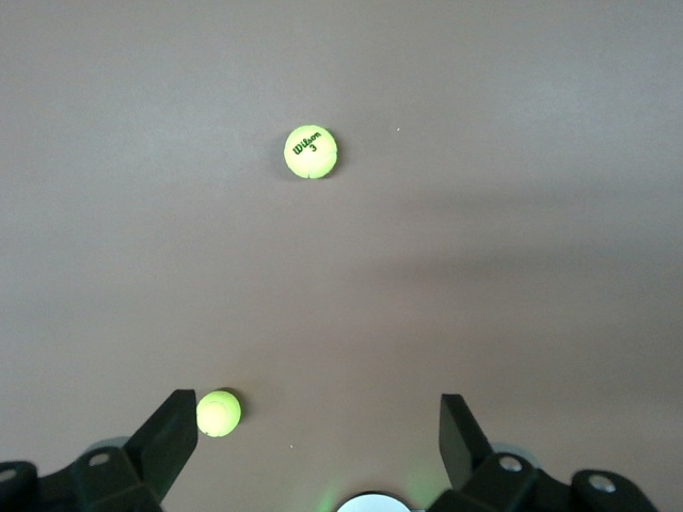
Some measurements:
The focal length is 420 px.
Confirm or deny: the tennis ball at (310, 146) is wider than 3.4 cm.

yes

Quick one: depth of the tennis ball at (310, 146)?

The camera is 52 cm from the tennis ball at (310, 146).

